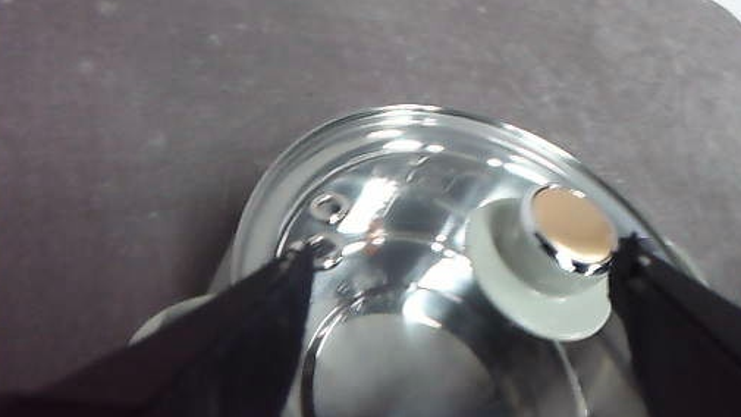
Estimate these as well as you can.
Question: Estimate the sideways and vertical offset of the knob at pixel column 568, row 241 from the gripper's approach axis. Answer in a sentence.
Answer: The gripper should go 1.5 inches right and 2.3 inches down.

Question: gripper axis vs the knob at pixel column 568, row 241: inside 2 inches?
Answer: No.

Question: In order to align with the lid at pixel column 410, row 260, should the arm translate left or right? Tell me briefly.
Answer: Left, as far as I can tell.

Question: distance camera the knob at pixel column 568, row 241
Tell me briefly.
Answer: 10.0 inches.

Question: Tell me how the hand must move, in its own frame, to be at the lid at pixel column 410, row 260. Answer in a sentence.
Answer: Measured from the fingertips in the tool frame, the lid at pixel column 410, row 260 lies 1.3 inches left, 5.2 inches down and 8.9 inches forward.

